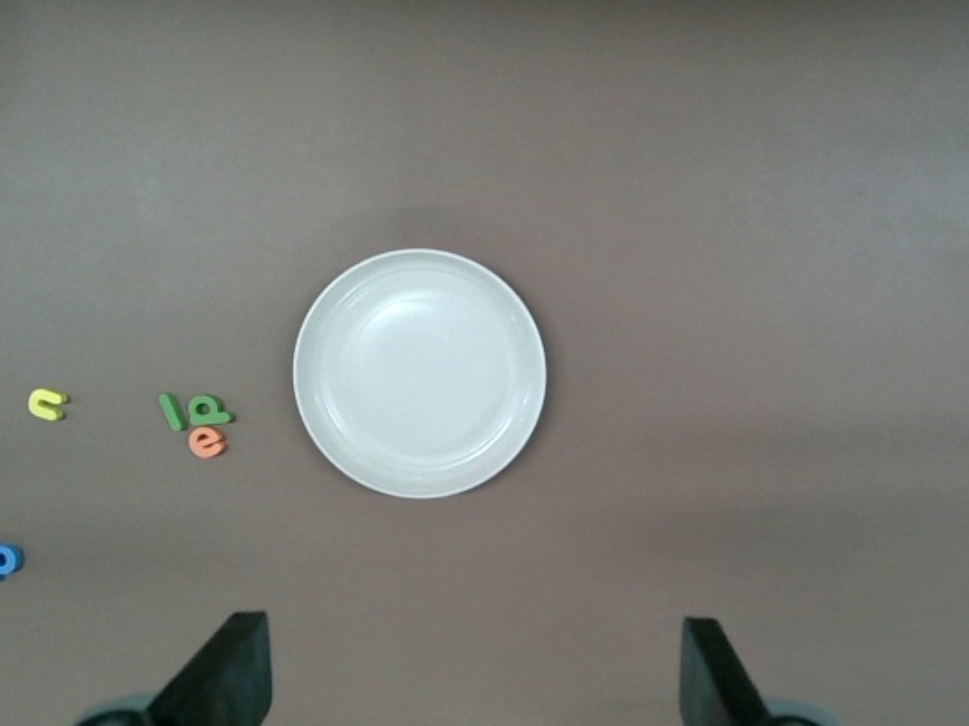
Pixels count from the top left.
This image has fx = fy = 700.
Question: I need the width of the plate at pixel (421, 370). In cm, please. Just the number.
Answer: 20.0

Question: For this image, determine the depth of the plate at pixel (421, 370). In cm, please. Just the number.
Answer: 57.4

